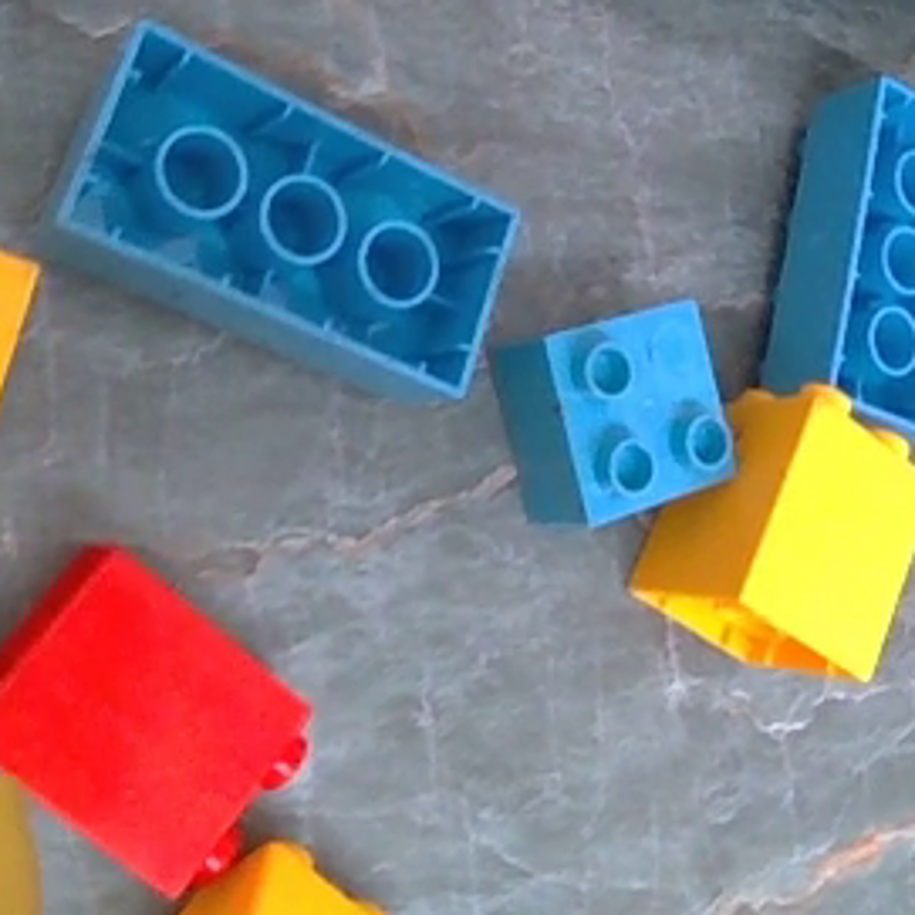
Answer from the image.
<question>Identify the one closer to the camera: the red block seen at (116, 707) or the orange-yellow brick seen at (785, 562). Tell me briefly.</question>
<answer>The red block.</answer>
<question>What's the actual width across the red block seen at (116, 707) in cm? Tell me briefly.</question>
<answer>Roughly 3.9 cm.</answer>
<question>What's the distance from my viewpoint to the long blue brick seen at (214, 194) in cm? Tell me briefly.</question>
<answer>I'd say 19.2 cm.</answer>
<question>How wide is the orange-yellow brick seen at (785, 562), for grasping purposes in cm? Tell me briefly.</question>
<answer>My estimate is 3.7 cm.</answer>
